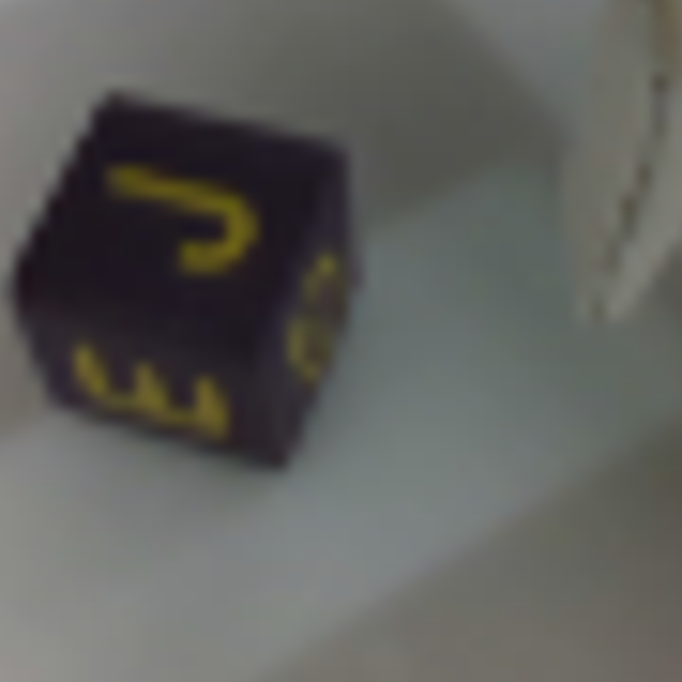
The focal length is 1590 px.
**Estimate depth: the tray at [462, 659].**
Approx. 22.2 centimetres

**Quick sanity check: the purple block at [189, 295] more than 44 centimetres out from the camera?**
Nope

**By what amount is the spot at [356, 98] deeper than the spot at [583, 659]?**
Approx. 4.5 centimetres

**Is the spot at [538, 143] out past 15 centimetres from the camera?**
Yep

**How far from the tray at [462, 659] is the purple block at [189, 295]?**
Approx. 6.3 centimetres

